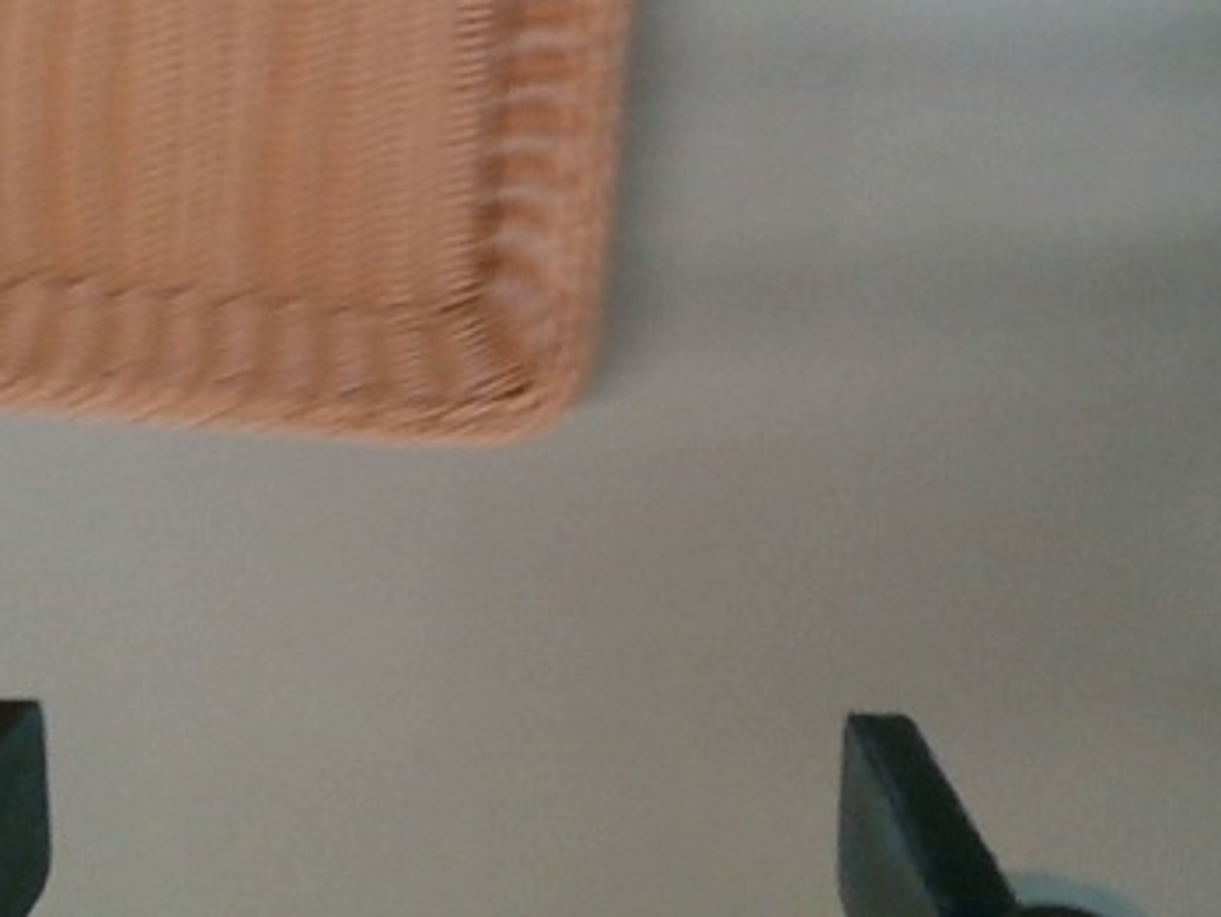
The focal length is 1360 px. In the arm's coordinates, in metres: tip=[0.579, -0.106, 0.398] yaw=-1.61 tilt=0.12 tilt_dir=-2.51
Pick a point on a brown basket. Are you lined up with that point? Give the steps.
Brown basket: pixel (120, 67)
Where the gripper would land: (431, 252)
Offset right in the picture ~ -0.119 m
Offset up in the picture ~ 0.077 m
Picture right, in the arm's axes = (cos(yaw), sin(yaw)) = (cos(-1.61), sin(-1.61)) = (-0.039, -0.999)
Picture up, in the arm's axes = (-sin(yaw), cos(yaw)) = (0.999, -0.039)
Move = offset right * picture right + offset up * picture up = -0.119 * (-0.039, -0.999) + 0.077 * (0.999, -0.039) = (0.082, 0.116) m
Target = tip + move = (0.579, -0.106) + (0.082, 0.116) = (0.661, 0.010) m
Distance to move = sqrt(0.082**2 + 0.116**2) = 0.142 m
Lined up (within 0.02 m)? 0.142 >= 0.02, so no
